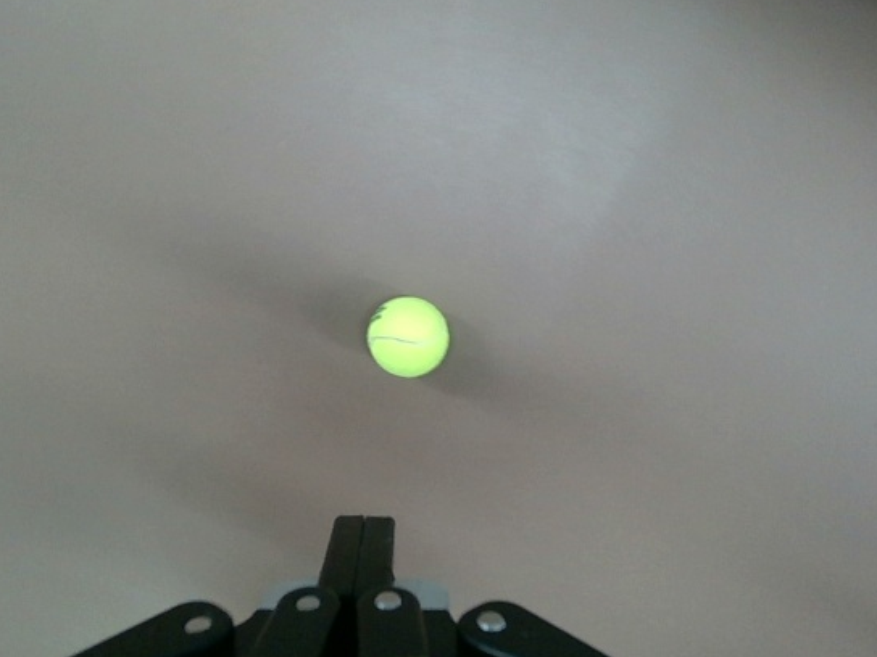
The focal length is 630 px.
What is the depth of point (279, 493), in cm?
56.7
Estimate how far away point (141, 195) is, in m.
0.523
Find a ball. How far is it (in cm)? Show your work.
Location: (407, 338)
Opposite edges: (366, 337), (450, 337)
Size in the image = 450 − 366 = 84 px
Physical size ≈ 6.5 cm
Distance = focal length × physical size ÷ size in the image = 630 × 6.5 ÷ 84 = 48.8 cm
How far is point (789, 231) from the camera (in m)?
0.498
